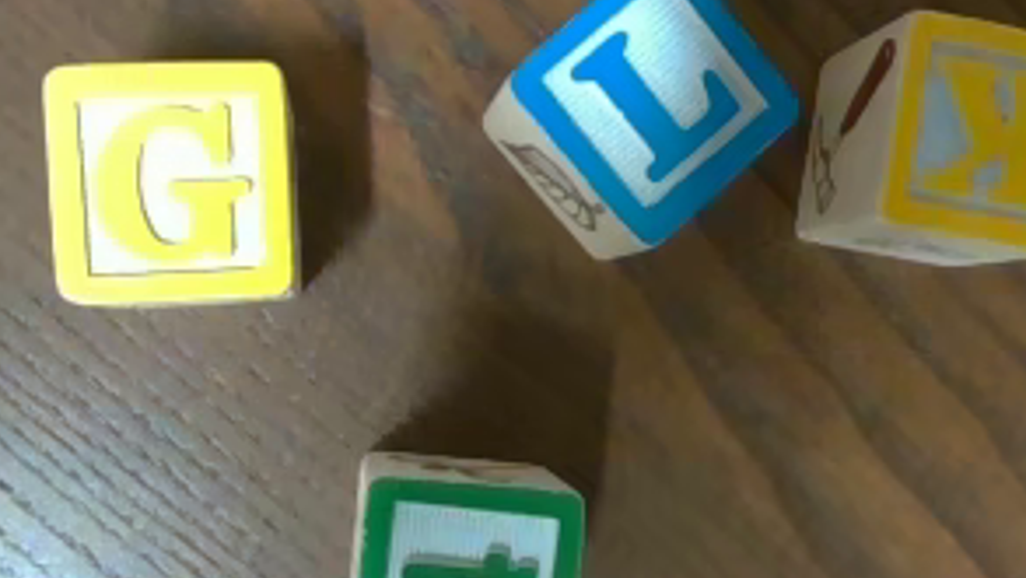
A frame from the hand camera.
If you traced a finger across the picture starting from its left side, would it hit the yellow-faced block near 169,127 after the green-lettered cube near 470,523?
No.

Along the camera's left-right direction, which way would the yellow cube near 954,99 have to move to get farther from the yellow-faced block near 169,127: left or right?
Right.

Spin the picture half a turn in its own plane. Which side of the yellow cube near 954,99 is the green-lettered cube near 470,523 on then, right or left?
Right.

